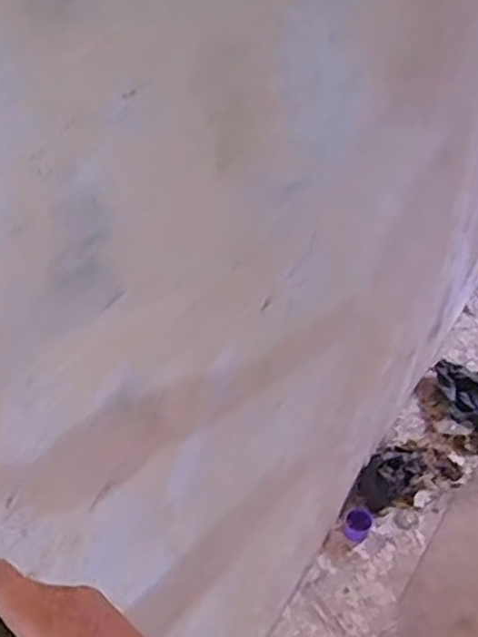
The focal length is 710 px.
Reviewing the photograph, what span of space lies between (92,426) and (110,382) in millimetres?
36

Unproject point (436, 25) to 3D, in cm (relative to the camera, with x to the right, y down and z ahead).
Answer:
(27.6, -40.7, 100.6)

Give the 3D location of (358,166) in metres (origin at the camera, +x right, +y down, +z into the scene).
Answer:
(0.171, -0.215, 1.021)

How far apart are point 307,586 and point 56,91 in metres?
1.406

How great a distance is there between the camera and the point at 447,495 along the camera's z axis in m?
1.719

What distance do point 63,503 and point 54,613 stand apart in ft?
0.567

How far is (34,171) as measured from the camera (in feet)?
1.304

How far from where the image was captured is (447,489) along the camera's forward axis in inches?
68.26

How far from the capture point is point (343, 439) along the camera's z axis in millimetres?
1417

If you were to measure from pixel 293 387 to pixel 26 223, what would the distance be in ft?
2.106

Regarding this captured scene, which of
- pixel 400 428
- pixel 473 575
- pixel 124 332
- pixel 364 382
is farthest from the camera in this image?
pixel 400 428

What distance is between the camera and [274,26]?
571 millimetres

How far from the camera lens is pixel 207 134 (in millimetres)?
557

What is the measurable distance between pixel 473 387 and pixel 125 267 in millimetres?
1643

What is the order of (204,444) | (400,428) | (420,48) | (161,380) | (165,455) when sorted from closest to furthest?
(161,380) < (165,455) < (204,444) < (420,48) < (400,428)

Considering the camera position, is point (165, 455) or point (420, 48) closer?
point (165, 455)

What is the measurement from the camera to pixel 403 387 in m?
1.890

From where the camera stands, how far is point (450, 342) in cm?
216.3

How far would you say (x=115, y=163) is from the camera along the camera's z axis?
460mm

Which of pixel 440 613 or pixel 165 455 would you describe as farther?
pixel 440 613

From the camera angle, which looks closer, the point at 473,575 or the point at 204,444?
the point at 204,444

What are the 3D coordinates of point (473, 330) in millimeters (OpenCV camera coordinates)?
(733, 39, 2197)

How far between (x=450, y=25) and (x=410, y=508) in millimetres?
1120
